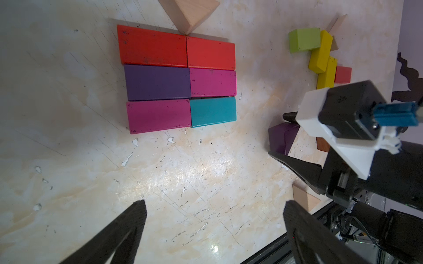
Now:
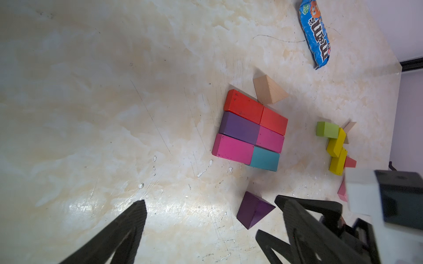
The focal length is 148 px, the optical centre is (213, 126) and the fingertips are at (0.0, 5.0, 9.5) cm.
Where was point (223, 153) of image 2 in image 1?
[141, 127]
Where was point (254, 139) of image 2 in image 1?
[186, 90]
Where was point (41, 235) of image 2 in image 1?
out of view
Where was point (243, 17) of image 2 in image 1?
out of view
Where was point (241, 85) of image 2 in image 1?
[139, 15]
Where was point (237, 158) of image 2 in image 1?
[168, 125]
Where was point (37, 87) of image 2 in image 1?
out of view
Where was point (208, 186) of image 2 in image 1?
[146, 170]
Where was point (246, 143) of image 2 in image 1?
[175, 101]
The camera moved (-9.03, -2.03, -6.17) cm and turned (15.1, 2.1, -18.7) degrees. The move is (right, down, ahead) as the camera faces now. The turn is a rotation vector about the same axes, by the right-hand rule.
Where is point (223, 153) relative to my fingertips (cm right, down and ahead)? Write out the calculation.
In image 1: (141, 127)
Lens distortion: small
Corrected for the turn = (141, 127) rotated by (-15.1, -2.1, 18.7) degrees = (130, 141)
Disparity in x = 130 − 223 = -93 px
Pixels from centre = 130 − 213 = -83 px
Depth = (focal length × move right − pixels from centre × move ahead) / disparity = (148 × (-9.03) − (-83) × (-6.17)) / (-93) = (-1336.44 − 512.11) / (-93) = -1848.55 / (-93) = 19.9 cm
Right of the camera ≈ 1.4 cm
Down from the camera ≈ 3.4 cm
From the fingertips = (right, down, depth) − fingertips = (1.4, 3.4, 19.9) − (0.0, 5.0, 9.5) = (1.4, -1.6, 10.4) cm
Between the fingers? no
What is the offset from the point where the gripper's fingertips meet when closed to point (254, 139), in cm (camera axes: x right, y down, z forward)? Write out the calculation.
In image 1: (186, 90)
Lens distortion: small
Corrected for the turn = (186, 90) rotated by (-15.1, -2.1, 18.7) degrees = (188, 122)
Disparity in x = 188 − 254 = -66 px
Pixels from centre = 188 − 213 = -25 px
Depth = (focal length × move right − pixels from centre × move ahead) / disparity = (148 × (-9.03) − (-25) × (-6.17)) / (-66) = (-1336.44 − 154.25) / (-66) = -1490.69 / (-66) = 22.6 cm
Right of the camera ≈ 6.3 cm
Down from the camera ≈ 1.8 cm
From the fingertips = (right, down, depth) − fingertips = (6.3, 1.8, 22.6) − (0.0, 5.0, 9.5) = (6.3, -3.2, 13.1) cm
Between the fingers? no
